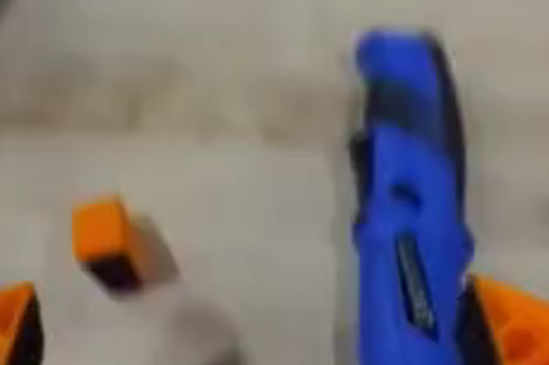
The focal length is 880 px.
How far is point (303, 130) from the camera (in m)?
0.446
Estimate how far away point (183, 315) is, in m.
0.424
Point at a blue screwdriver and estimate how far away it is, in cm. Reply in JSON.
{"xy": [413, 243], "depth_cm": 38.6}
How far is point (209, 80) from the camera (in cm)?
45.5
